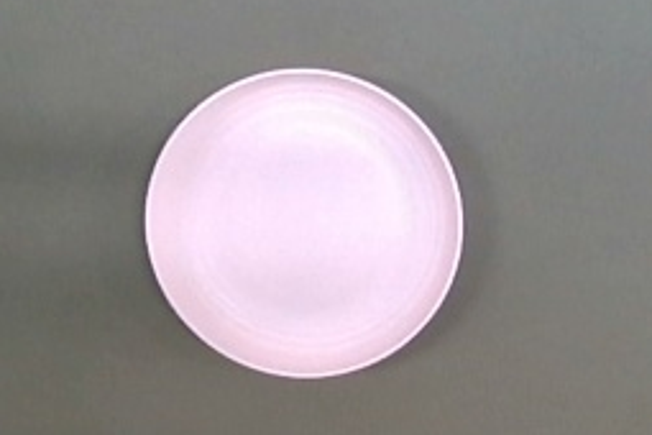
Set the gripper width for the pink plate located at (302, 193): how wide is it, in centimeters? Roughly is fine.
20 centimeters
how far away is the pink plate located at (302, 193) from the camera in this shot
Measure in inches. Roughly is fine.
25 inches
